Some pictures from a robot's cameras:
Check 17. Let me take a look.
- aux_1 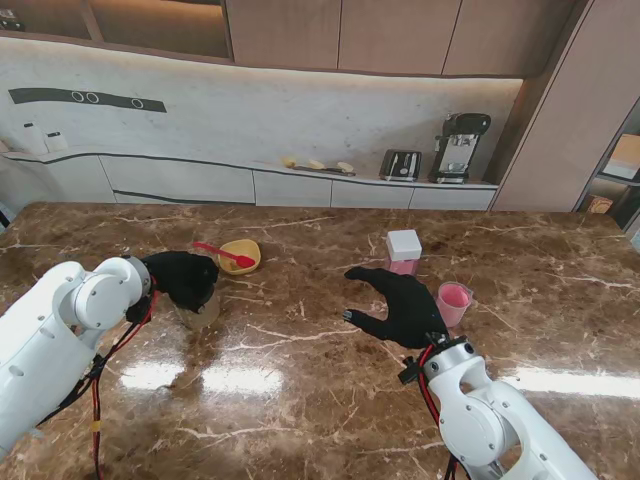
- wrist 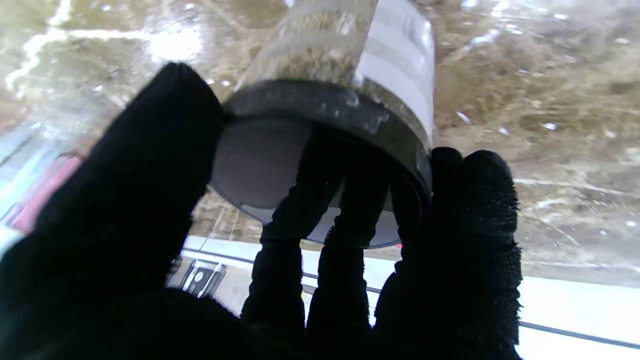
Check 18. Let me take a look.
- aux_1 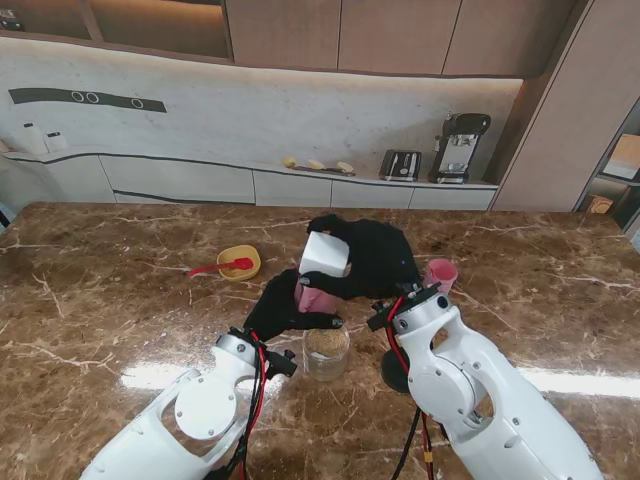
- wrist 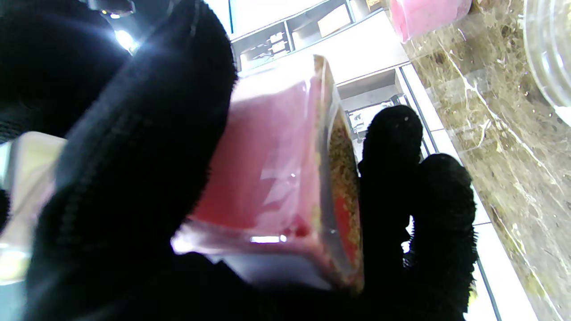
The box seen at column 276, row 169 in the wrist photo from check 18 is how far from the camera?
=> roughly 76 millimetres
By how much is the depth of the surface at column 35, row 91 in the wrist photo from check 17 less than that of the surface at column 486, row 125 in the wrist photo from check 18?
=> 104 millimetres
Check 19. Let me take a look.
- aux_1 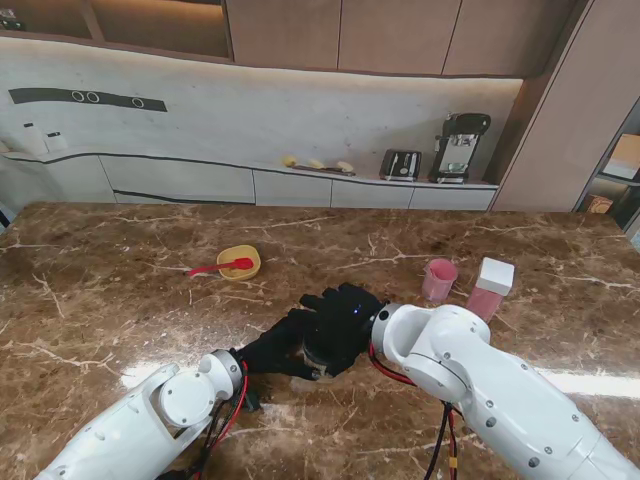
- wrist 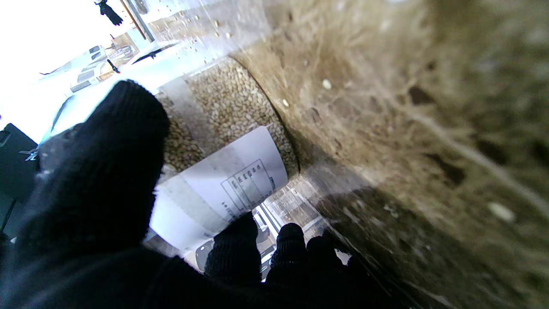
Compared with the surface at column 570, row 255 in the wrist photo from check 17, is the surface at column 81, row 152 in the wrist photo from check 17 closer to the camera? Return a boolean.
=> false
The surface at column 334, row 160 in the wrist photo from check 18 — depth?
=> roughly 86 millimetres
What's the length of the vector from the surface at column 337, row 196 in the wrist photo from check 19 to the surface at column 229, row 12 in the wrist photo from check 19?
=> roughly 86 millimetres
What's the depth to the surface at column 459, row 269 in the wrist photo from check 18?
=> roughly 97 millimetres
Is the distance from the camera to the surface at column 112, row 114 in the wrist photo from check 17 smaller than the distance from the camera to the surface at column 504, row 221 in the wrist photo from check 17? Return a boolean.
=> false
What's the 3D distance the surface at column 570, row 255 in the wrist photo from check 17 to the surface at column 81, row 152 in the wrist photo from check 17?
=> roughly 574 millimetres
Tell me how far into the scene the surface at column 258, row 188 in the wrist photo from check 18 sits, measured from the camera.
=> roughly 75 millimetres
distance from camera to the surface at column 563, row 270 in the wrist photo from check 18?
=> roughly 273 millimetres
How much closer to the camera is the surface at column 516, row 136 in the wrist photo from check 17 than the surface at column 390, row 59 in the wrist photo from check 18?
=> 604 millimetres
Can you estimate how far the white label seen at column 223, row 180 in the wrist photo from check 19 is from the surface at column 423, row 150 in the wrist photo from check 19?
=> roughly 71 millimetres
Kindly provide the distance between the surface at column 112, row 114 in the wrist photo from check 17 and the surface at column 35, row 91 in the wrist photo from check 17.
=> roughly 72 millimetres
